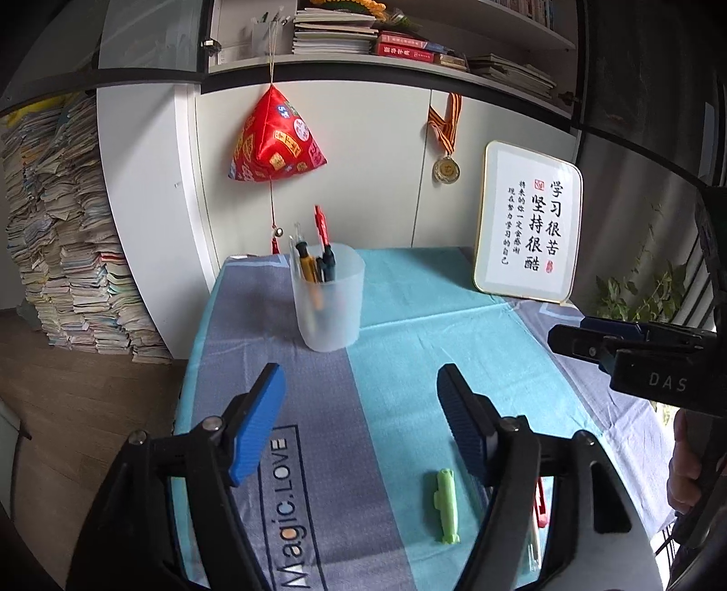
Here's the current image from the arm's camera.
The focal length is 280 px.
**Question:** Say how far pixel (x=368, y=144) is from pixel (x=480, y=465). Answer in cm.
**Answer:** ~61.6 centimeters.

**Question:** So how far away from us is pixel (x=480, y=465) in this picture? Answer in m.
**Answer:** ~0.066 meters.

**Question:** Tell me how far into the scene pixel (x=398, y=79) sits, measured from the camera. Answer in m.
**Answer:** ~0.472 meters.

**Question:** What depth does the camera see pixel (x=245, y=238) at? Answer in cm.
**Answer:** ~63.5 centimeters.

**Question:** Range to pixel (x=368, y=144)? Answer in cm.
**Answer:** ~54.7 centimeters.

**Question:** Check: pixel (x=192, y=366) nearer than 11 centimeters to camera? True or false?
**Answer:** False.

